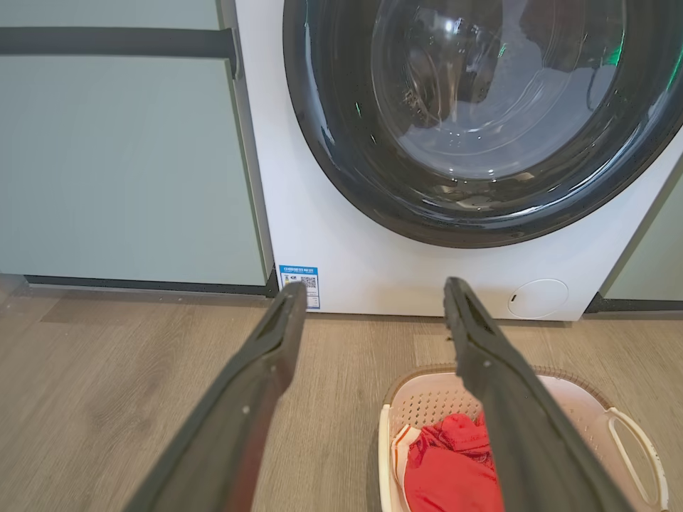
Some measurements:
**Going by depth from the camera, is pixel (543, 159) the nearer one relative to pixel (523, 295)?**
yes

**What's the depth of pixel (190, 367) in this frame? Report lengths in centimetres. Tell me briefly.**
Somewhere near 65.6 cm.

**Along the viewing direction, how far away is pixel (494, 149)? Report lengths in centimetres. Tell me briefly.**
About 46.9 cm from the camera.

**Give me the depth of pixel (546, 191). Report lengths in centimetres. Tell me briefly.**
Somewhere near 45.3 cm.

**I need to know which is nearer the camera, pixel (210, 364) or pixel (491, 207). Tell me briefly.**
Pixel (491, 207), by the look of it.

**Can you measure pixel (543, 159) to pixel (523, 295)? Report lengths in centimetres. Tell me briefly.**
Close to 28.4 cm.

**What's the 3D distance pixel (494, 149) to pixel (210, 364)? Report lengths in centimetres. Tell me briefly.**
Best guess: 59.6 cm.

